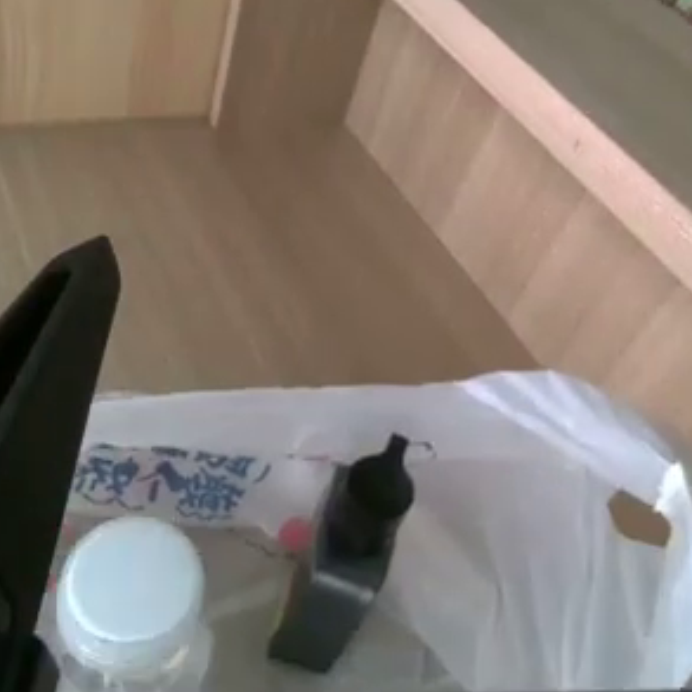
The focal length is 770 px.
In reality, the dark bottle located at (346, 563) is 34 millimeters wide.
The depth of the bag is 345 millimeters.
